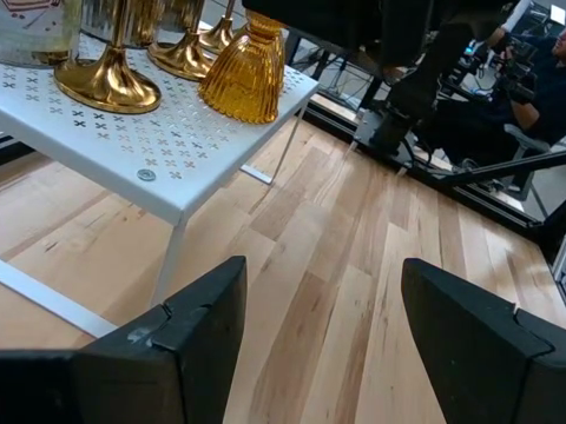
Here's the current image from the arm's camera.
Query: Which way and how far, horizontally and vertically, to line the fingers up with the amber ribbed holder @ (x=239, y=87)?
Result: left by 5.2 centimeters / up by 4.8 centimeters
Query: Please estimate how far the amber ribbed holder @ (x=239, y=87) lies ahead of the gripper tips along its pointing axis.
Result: about 22.2 centimeters
